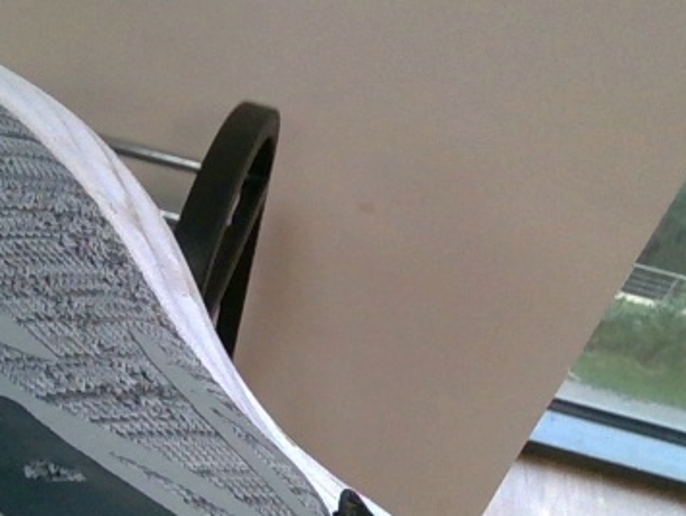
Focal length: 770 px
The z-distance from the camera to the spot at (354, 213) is 48.7 cm.
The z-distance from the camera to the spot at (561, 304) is 49.9 cm.
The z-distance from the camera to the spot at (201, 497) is 7.9 cm.
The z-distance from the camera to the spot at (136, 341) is 10.2 cm.
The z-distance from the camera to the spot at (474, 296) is 50.5 cm.
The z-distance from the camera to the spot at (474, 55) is 43.0 cm.
